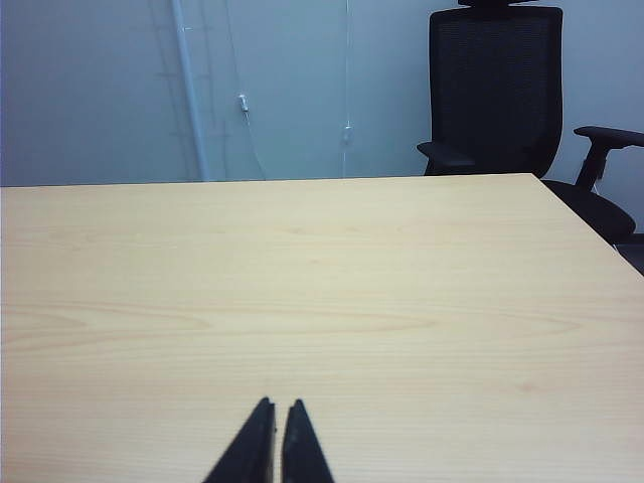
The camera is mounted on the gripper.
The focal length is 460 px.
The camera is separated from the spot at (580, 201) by one hundred forty-seven centimetres.
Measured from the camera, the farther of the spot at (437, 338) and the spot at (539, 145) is the spot at (539, 145).
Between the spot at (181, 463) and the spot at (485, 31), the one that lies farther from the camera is the spot at (485, 31).
